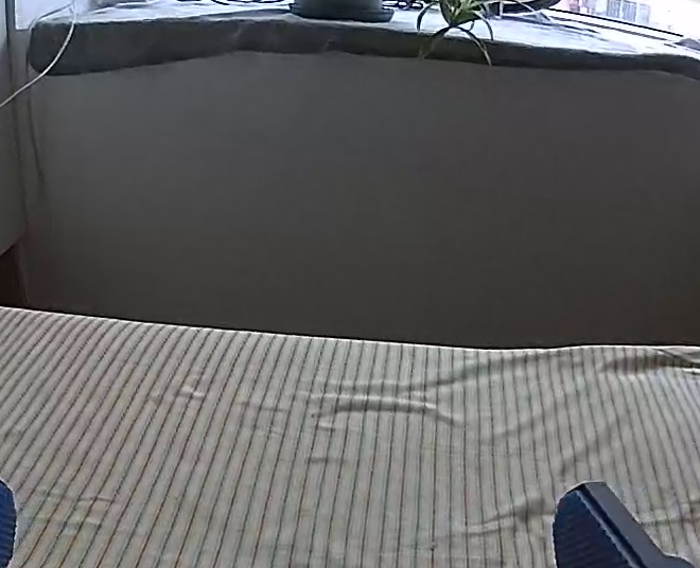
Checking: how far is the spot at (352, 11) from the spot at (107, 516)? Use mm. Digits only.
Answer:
717
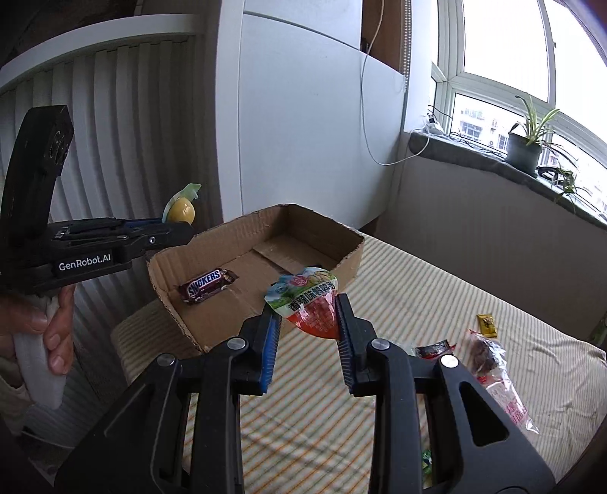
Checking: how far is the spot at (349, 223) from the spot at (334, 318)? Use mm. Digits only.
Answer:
582
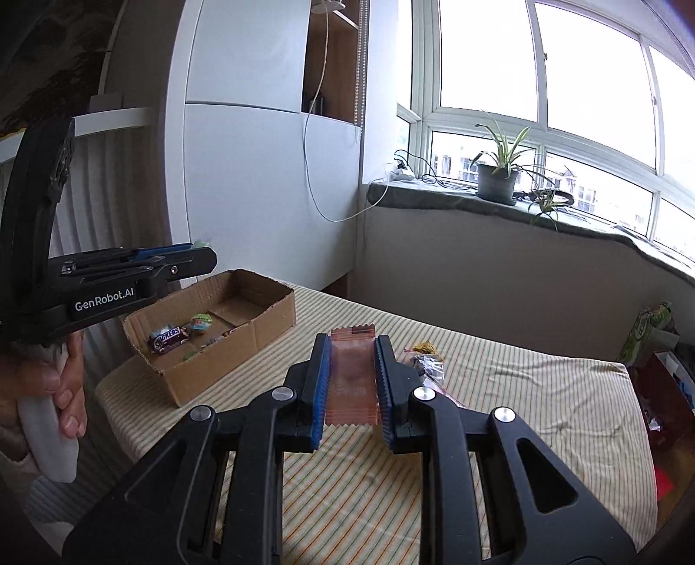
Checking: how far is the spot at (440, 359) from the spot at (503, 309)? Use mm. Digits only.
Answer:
515
